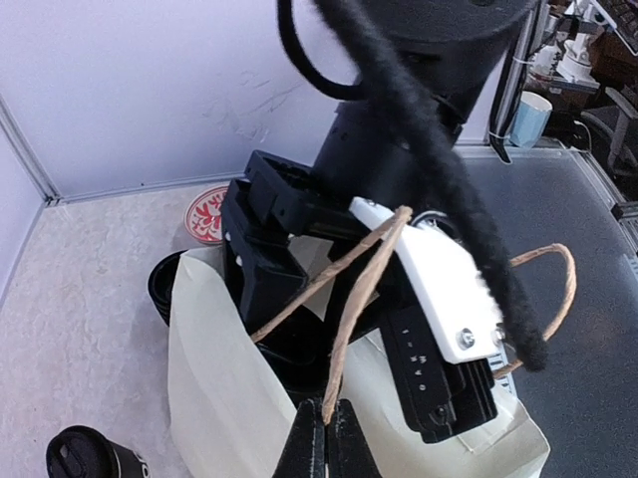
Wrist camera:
Operator: More than 300 millimetres between the camera and the red patterned disc near <207, 211>? Return a boolean.
Robot: True
Operator: Could you work out the distance between the red patterned disc near <207, 211> and the point at <246, 56>, in mm? No need to be exact.
Robot: 267
Operator: Which of these two is further from the camera: the point at <193, 105>, the point at <86, 429>?
Robot: point at <193, 105>
Operator: Between the point at <353, 169> and the point at <620, 161>, how far is it, in mm? No need to be exact.
Robot: 1935
Operator: Kindly provide the distance between the point at <400, 240> and the point at <193, 105>. (Unit: mm) No need to be exact.
Robot: 585
